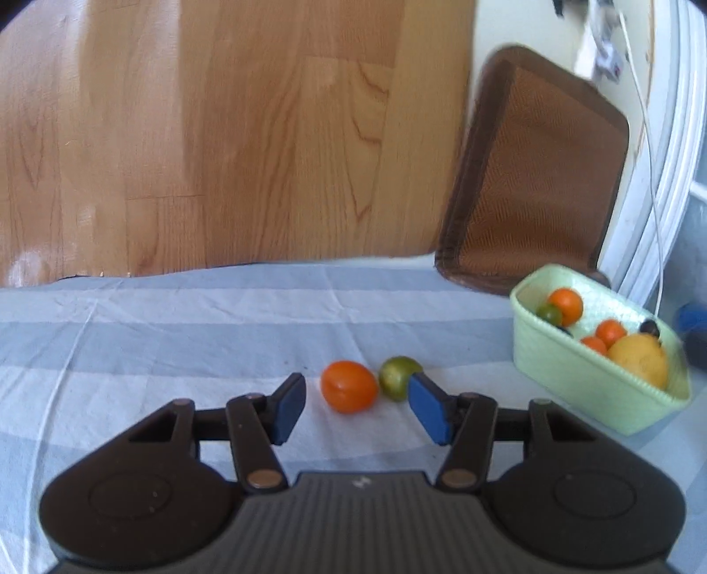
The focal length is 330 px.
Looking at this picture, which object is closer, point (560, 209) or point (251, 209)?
point (251, 209)

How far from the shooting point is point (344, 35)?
240 mm

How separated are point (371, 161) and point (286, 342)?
21.2 centimetres

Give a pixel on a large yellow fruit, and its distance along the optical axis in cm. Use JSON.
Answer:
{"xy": [639, 360], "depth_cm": 18.0}

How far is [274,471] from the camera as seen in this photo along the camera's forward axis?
6.2 cm

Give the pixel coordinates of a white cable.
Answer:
[649,145]

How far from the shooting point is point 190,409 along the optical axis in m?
0.09

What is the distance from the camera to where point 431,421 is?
0.11 metres

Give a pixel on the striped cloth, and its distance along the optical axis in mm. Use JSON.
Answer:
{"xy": [155, 336], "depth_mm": 207}

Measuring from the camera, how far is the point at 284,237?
344mm

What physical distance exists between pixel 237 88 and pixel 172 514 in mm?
323

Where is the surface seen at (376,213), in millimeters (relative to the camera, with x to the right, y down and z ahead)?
(16, -101, 362)

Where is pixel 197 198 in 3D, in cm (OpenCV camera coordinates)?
(-16.4, -10.5, 28.8)

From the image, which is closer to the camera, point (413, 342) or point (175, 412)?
point (175, 412)

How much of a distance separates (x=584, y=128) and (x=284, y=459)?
52.2 cm

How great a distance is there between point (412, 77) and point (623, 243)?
0.54 metres

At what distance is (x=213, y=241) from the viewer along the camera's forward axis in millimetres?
315

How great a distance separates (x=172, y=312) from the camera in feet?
0.78

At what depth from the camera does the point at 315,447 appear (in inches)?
6.19
